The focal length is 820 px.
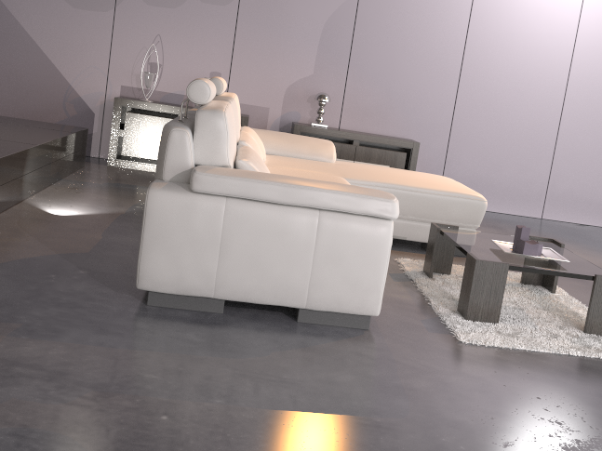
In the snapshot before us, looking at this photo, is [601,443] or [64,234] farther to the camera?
[64,234]

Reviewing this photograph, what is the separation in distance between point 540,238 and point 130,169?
3618 millimetres

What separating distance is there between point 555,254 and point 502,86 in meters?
3.75

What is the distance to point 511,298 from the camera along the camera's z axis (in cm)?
404

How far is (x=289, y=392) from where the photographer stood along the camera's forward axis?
2.46 meters

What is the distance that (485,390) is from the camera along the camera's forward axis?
107 inches

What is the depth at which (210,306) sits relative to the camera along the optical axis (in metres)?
3.16

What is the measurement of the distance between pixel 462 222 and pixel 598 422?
2539mm

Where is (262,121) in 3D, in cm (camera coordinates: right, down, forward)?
(-33, -91, 721)

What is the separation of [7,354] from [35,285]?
768 mm

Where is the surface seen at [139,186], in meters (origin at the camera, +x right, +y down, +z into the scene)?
(-1.15, -0.28, 5.97)

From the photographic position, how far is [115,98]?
6.71 metres

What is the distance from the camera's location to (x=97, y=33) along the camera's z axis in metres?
7.01

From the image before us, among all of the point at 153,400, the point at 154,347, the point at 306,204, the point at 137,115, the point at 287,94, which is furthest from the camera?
the point at 287,94

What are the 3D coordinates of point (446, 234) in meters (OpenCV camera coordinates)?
(0.73, 0.05, 4.08)

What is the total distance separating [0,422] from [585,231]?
604 centimetres

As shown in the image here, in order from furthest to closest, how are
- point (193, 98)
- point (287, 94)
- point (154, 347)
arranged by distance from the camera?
point (287, 94) > point (193, 98) > point (154, 347)

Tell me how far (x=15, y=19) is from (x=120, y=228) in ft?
10.9

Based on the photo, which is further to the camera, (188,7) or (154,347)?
(188,7)

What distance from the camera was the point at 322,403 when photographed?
95.2 inches

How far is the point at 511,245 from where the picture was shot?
12.9 feet

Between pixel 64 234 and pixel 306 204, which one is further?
pixel 64 234

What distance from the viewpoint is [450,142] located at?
734 centimetres
